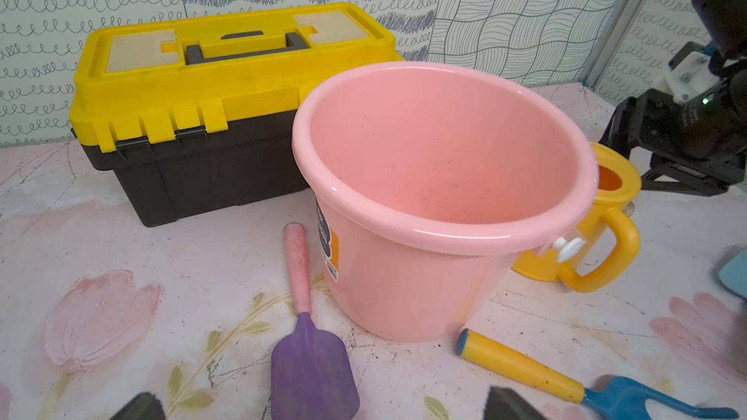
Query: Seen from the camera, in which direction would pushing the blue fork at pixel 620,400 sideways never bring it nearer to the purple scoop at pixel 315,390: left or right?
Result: Right.
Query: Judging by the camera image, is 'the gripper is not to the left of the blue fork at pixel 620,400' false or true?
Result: False.
